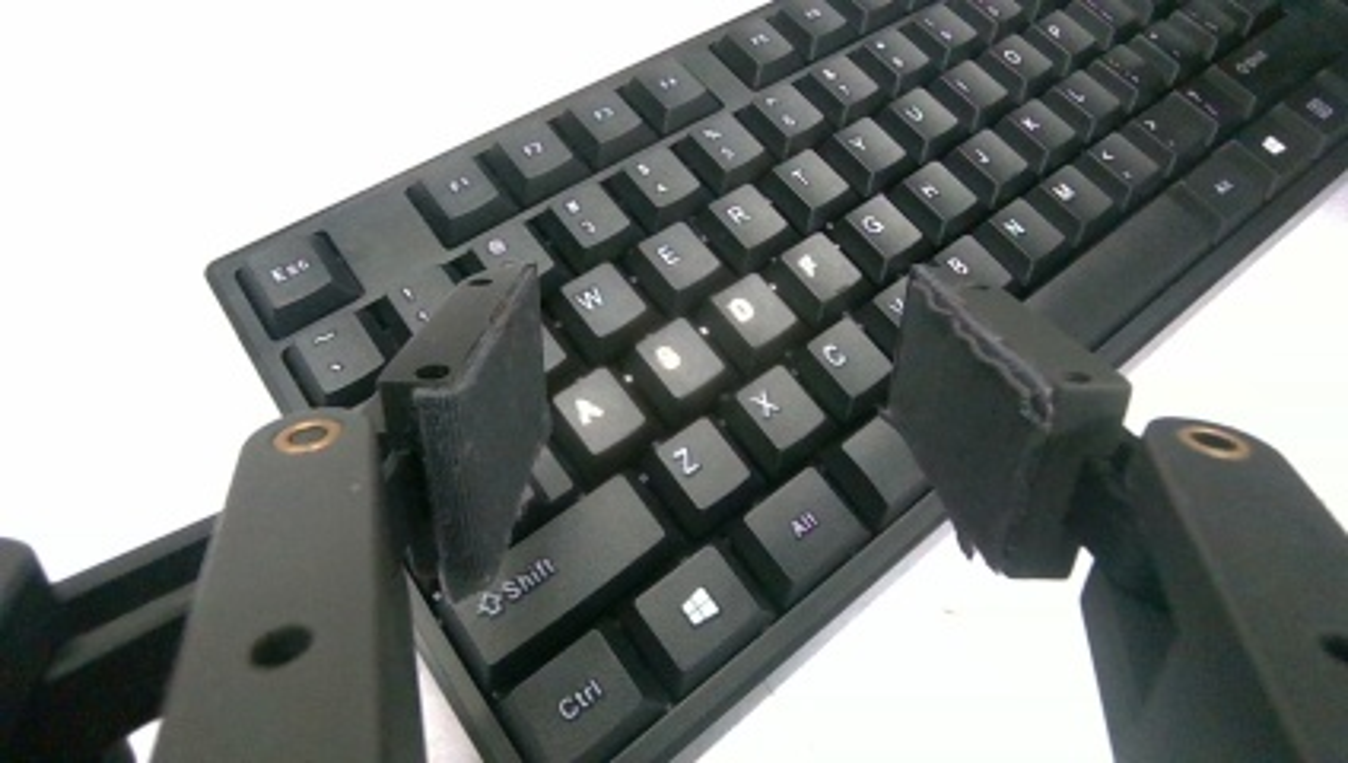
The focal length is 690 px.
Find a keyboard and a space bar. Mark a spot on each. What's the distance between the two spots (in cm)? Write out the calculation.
Keyboard: at (1069, 151), depth ~ 17.0 cm
Space bar: at (1142, 255), depth ~ 15.7 cm
Offset across the image ~ 3.0 cm
Depth offset = 17.0 - 15.7 = 1.3 cm
Distance = sqrt(offset across the image**2 + depth offset**2) = sqrt(3.0**2 + 1.3**2) = 3.3 cm
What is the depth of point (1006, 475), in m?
0.073
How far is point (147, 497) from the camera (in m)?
0.134
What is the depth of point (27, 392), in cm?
14.1
